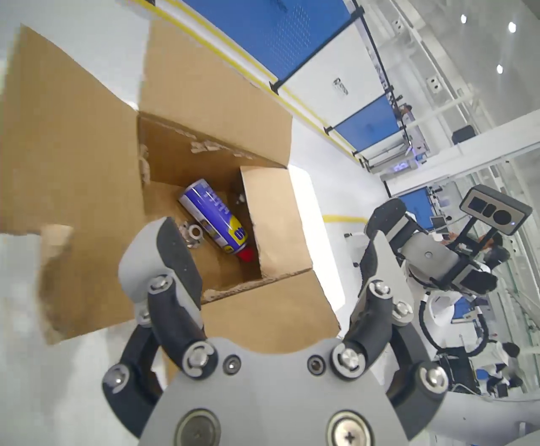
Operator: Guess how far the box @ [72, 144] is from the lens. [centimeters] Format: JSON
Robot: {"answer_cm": 14.1}
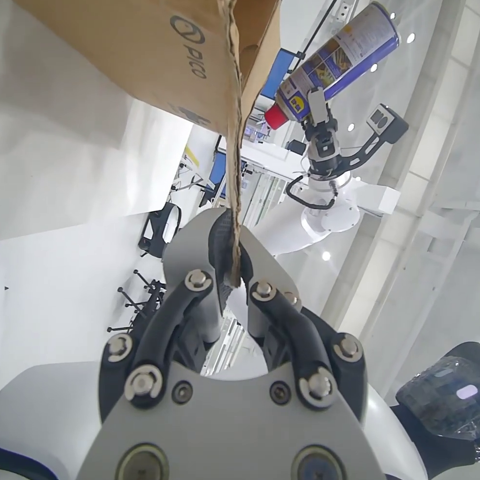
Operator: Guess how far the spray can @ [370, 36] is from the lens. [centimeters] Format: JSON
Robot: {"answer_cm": 26.7}
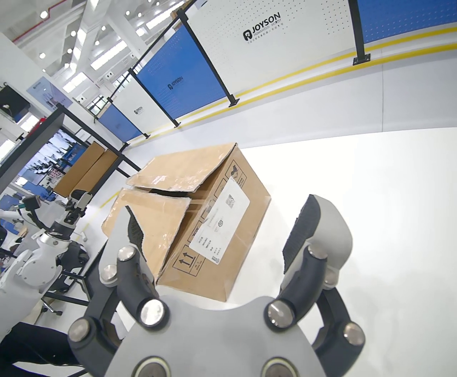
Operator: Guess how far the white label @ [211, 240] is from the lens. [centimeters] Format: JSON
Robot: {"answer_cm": 26.5}
